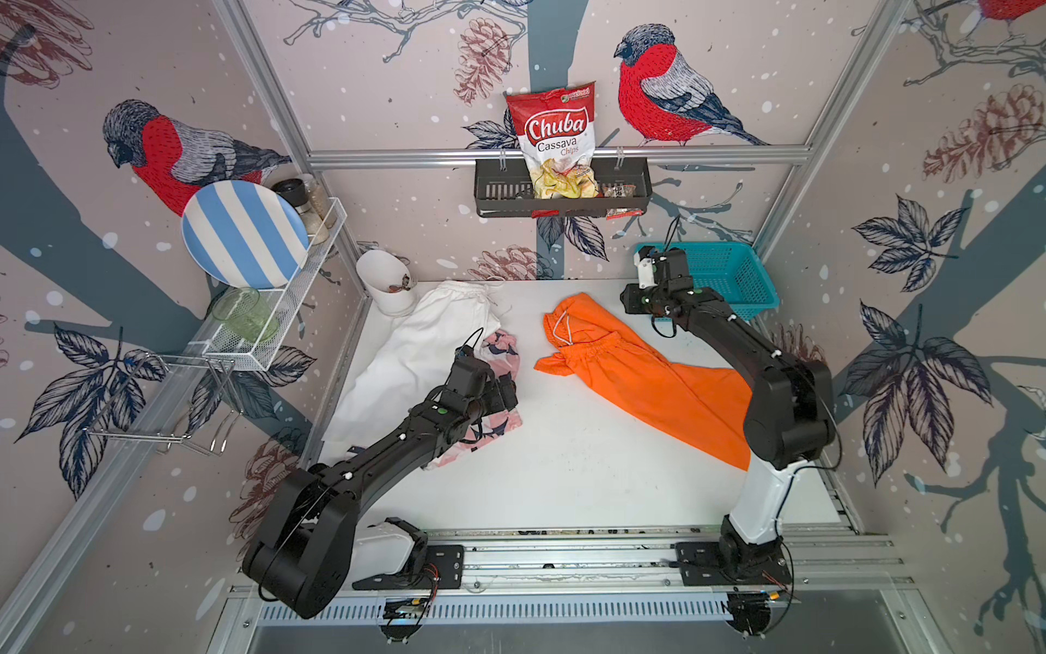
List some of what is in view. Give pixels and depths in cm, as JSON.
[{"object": "white ceramic cup", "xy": [388, 280], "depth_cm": 113.2}, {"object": "red Chuba chips bag", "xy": [554, 128], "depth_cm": 81.0}, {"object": "green glass bowl", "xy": [242, 309], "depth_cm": 70.4}, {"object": "blue white striped plate", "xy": [244, 234], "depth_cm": 73.2}, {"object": "dark lid spice jar", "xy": [296, 191], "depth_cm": 80.4}, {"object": "small snack packet", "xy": [611, 190], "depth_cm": 92.4}]
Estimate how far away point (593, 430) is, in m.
0.93
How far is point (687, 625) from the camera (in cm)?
70.1
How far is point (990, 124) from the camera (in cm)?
58.9
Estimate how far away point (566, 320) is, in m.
1.10
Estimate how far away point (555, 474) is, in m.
0.86
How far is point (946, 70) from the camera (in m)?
0.65
